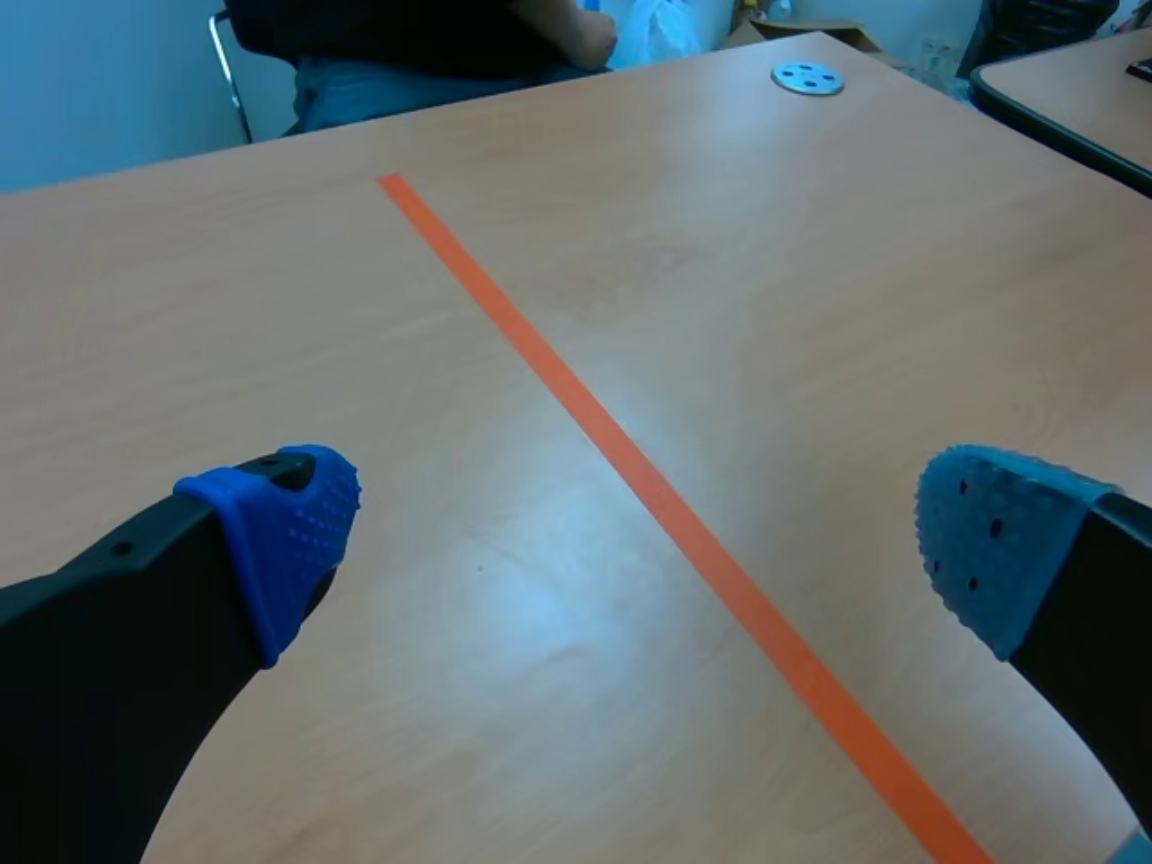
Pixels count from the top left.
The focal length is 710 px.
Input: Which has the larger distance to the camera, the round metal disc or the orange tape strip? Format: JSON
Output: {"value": "round metal disc"}
